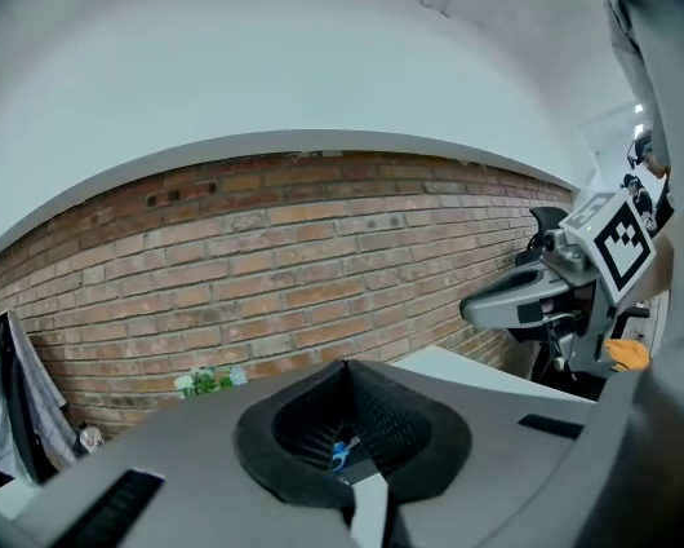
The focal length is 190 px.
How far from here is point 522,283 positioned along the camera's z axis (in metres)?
0.17

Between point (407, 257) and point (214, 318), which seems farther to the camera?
point (407, 257)

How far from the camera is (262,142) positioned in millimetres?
415

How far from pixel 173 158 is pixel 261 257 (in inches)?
13.96

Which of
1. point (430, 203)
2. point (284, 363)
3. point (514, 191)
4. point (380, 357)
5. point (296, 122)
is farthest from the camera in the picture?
point (514, 191)

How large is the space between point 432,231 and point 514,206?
70.7 centimetres

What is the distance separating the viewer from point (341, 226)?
1.878 feet

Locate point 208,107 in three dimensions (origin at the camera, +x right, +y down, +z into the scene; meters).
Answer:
(-0.330, -0.403, 0.329)

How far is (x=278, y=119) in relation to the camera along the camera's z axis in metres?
0.38

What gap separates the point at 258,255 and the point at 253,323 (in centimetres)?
18.8

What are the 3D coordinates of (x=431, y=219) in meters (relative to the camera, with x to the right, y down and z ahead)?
(0.333, -0.202, 0.669)

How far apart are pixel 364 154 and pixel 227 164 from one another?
43.9 cm

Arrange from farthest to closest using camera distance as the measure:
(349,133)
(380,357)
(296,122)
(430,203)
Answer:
(430,203)
(380,357)
(349,133)
(296,122)

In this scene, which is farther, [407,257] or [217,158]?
[407,257]

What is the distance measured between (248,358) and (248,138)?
57.4 cm

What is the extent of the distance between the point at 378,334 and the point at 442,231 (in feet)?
1.46

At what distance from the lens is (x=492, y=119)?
617 millimetres

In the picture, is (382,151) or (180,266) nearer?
(180,266)

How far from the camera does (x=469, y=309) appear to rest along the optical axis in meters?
0.17

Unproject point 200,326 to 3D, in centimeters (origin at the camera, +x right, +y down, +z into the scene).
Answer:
(-38.7, 14.7, 46.2)

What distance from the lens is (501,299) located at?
0.15 metres

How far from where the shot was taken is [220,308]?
0.48 meters

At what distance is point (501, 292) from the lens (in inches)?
6.20
